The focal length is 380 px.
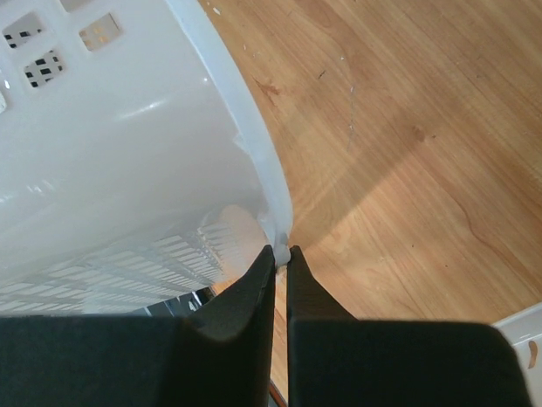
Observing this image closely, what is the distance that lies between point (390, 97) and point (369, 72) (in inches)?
0.74

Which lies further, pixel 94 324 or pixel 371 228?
pixel 371 228

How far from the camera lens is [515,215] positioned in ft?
0.570

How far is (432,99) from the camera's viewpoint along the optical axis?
0.187 metres

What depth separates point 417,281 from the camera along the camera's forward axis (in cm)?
22.1

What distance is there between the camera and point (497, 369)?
30mm

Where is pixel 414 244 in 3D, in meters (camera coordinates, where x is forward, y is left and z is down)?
(0.216, -0.085, 0.024)

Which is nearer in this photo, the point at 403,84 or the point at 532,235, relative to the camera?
the point at 532,235

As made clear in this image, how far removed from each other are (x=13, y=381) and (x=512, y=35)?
19.9cm

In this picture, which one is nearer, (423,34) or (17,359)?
(17,359)

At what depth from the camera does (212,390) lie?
5.1 centimetres

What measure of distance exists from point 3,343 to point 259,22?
256mm

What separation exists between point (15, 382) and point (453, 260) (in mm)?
210

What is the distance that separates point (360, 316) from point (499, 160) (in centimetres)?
14.0

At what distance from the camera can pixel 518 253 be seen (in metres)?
0.177

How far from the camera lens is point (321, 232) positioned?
0.864 feet

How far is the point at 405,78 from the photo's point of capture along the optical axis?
0.194 metres

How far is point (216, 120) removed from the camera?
0.533 feet

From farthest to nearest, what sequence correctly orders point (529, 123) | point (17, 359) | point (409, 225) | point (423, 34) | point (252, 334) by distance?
point (409, 225)
point (423, 34)
point (529, 123)
point (252, 334)
point (17, 359)

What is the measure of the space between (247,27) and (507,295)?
23.2 centimetres

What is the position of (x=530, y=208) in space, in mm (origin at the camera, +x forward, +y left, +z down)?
(169, -123, 2)

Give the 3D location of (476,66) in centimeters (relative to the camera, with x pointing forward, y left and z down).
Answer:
(16.9, -9.7, -6.4)

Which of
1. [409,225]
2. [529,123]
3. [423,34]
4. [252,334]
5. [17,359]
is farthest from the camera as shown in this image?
[409,225]
